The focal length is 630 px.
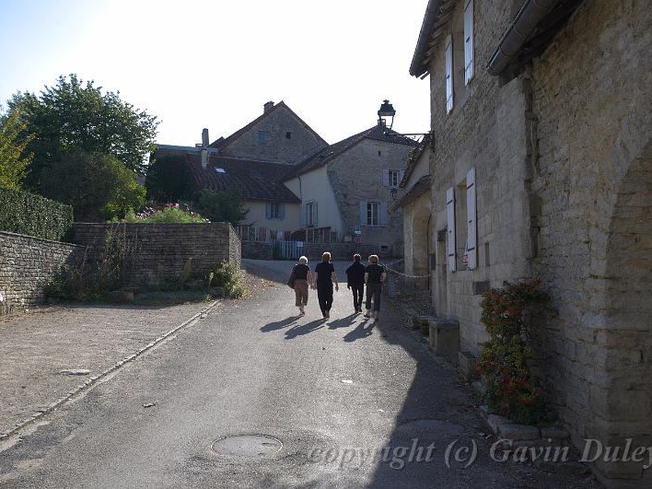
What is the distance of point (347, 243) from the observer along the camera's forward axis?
32.9 m

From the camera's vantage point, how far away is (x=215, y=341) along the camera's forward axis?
11106 mm

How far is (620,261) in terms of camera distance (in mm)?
4721

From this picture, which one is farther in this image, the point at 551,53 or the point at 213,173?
the point at 213,173

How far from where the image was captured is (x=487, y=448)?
18.4ft

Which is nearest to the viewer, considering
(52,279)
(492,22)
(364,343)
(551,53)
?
(551,53)

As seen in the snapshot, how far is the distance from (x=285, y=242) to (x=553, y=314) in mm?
26468

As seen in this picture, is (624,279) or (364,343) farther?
(364,343)

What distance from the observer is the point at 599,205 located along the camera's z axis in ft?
15.9

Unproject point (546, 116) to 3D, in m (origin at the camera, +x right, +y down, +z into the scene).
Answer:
(2.09, -1.22, 6.02)

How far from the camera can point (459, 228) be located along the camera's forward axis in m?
10.2

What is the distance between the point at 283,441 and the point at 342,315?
363 inches

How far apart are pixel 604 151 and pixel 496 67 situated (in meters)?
1.97

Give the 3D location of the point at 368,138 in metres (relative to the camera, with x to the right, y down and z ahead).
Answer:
(2.45, -6.07, 36.06)

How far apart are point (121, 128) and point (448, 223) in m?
21.3

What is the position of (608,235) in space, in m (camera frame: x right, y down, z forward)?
(2.08, -0.07, 4.69)

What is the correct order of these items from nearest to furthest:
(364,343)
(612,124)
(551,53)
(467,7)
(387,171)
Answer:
(612,124), (551,53), (467,7), (364,343), (387,171)

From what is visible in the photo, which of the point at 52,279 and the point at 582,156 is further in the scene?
the point at 52,279

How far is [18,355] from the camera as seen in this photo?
9232 mm

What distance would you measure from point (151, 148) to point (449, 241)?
72.9 ft

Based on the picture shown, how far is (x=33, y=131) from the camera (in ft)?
87.0

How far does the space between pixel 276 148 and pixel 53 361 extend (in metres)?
34.5

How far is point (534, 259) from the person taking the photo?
6289mm
